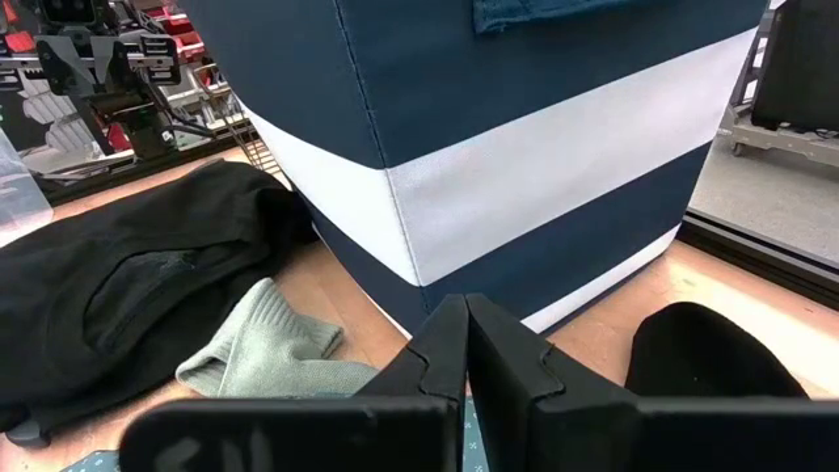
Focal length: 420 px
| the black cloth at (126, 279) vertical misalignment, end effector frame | down: 3.6 inches |
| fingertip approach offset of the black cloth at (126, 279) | 8.0 inches |
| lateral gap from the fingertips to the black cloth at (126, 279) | left: 9.6 inches |
